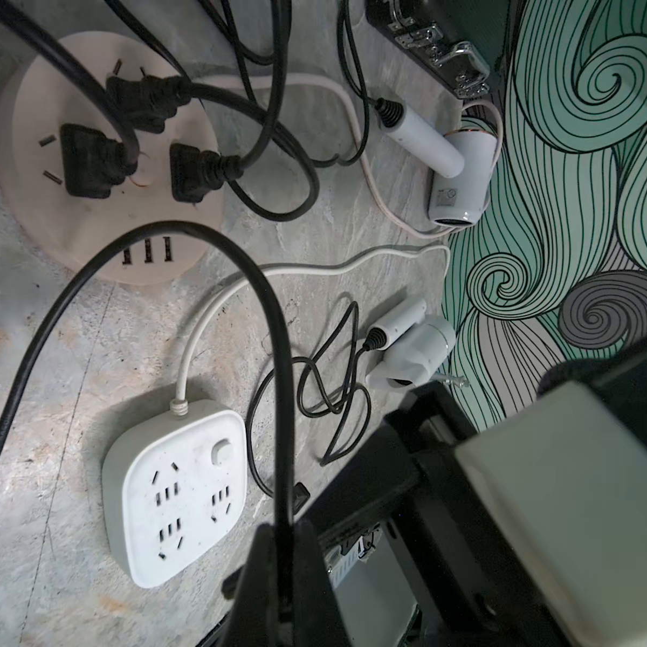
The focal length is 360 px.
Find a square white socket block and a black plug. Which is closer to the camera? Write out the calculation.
Square white socket block: at (174, 473), depth ~ 22.9 cm
Black plug: at (98, 169), depth ~ 15.1 cm
Depths: 15.1 < 22.9
Answer: black plug
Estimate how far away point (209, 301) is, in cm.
26.6
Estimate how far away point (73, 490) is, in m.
0.212
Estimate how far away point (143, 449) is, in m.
0.211
